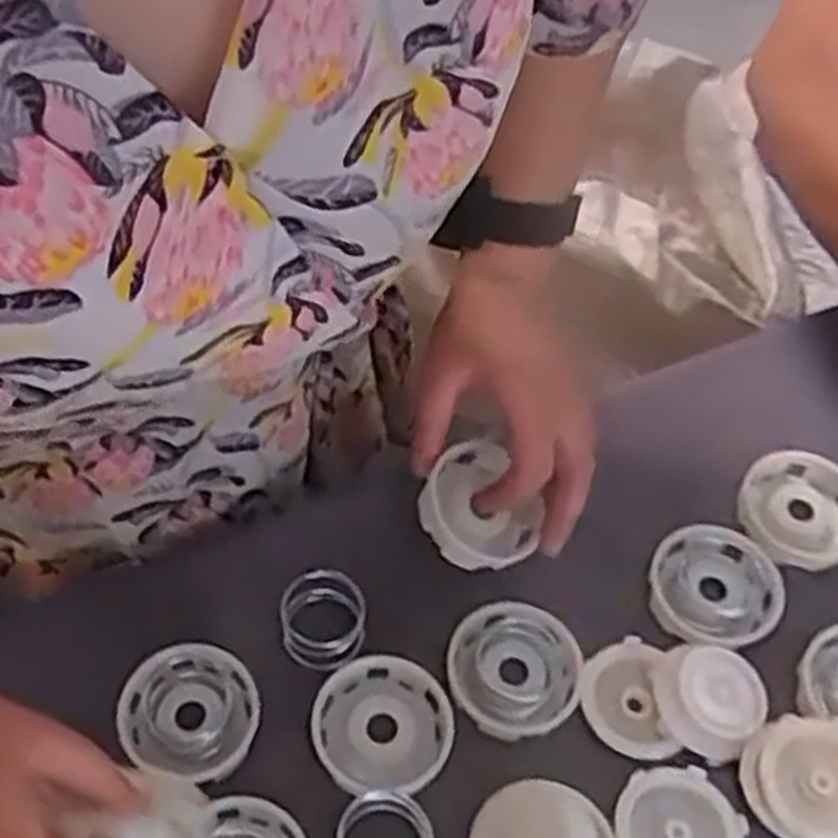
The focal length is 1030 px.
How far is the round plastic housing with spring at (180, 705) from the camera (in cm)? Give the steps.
Edge pixels: (115, 715), (261, 715)
Actual size ≈ 6.7 cm
Size in pixels = 261 - 115 = 146 px
Depth = focal length · actual size / size in pixels = 1030 · 6.7 / 146 = 47.3 cm
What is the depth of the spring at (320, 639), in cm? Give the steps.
Edge pixels: (322, 568), (322, 671)
Actual size ≈ 4.9 cm
Size in pixels = 671 - 568 = 103 px
Depth = focal length · actual size / size in pixels = 1030 · 4.9 / 103 = 49.0 cm
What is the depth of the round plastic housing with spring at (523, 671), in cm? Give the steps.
Edge pixels: (512, 601), (512, 742)
Actual size ≈ 6.5 cm
Size in pixels = 742 - 601 = 141 px
Depth = focal length · actual size / size in pixels = 1030 · 6.5 / 141 = 47.5 cm
